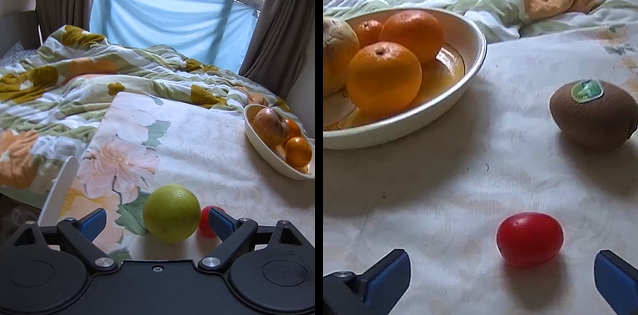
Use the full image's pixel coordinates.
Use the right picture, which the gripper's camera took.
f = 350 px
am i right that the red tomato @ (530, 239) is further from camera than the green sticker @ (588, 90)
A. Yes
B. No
B
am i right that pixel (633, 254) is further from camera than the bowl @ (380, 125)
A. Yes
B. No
B
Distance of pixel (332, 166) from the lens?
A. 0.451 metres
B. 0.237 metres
B
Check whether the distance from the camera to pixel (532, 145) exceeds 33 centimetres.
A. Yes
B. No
B
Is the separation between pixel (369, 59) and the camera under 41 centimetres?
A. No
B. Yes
B
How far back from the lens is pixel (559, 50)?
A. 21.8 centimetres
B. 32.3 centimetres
B
